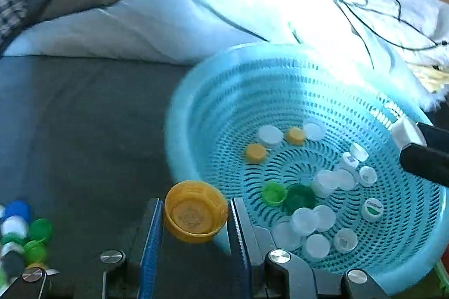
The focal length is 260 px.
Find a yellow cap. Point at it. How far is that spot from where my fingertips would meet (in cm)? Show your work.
Where the fingertips would meet: pixel (191, 209), depth ≈ 13.1 cm
Yellow cap: pixel (195, 207), depth ≈ 11.9 cm
Ahead = object depth - fingertip depth = 11.9 - 13.1 = -1.2 cm
Right of the fingertips ≈ 0.2 cm
Down from the fingertips ≈ -0.4 cm
Total distance = √(ahead² + right² + down²) = √((-1.2)² + 0.2² + (-0.4)²) = 1.3 cm
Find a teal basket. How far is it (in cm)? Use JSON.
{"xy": [250, 87], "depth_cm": 37.1}
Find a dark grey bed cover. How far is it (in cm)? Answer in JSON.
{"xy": [66, 135], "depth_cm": 37.1}
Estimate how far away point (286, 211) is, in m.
0.30
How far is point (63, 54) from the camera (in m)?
0.54
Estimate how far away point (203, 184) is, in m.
0.12
